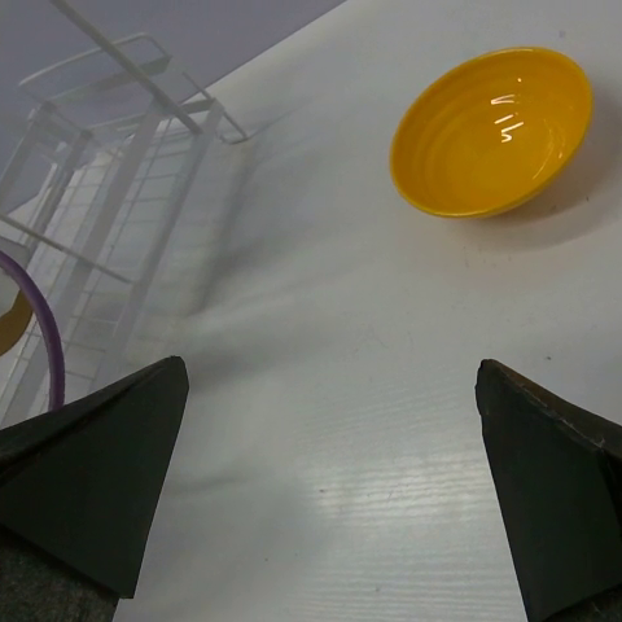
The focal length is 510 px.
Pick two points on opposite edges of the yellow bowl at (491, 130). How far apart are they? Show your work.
Real size ≈ 12.7 cm
Opposite edges: (416, 208), (567, 57)
Size in the image = √((567 - 416)² + (208 - 57)²) = 214 px
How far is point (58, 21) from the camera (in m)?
0.555
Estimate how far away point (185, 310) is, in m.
0.481
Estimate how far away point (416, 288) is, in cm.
35.9
